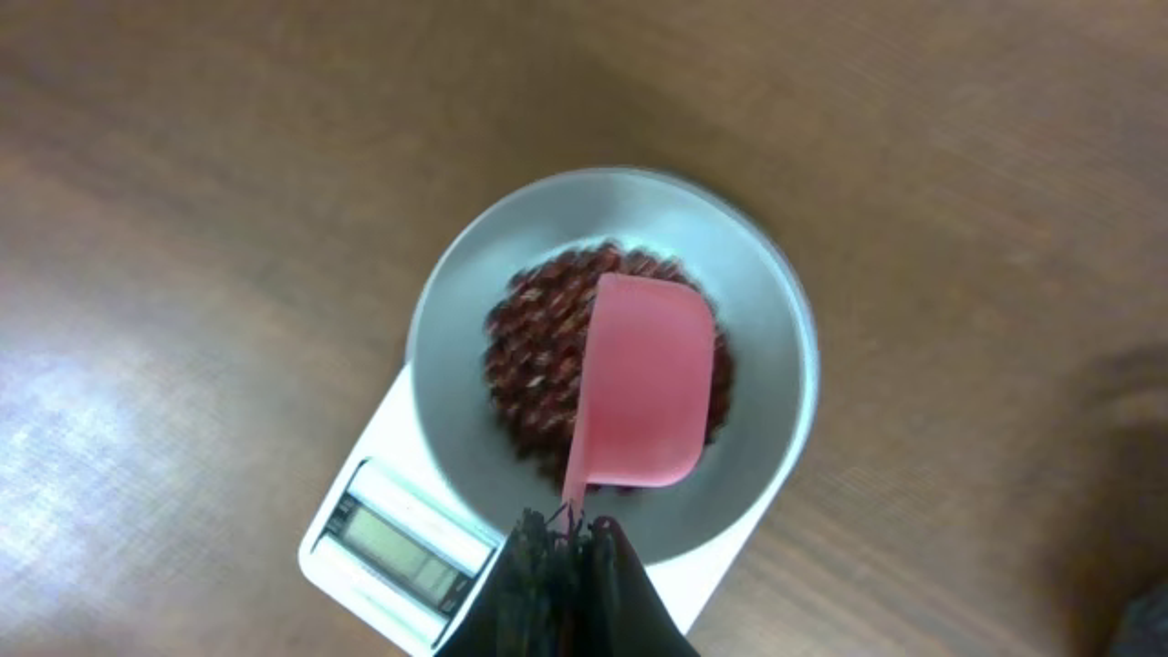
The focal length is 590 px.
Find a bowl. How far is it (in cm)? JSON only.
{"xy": [634, 207], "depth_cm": 19.9}
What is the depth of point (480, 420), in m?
0.207
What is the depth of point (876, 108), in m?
0.259
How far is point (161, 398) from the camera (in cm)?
28.3
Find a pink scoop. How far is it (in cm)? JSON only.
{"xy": [639, 438], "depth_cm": 11.0}
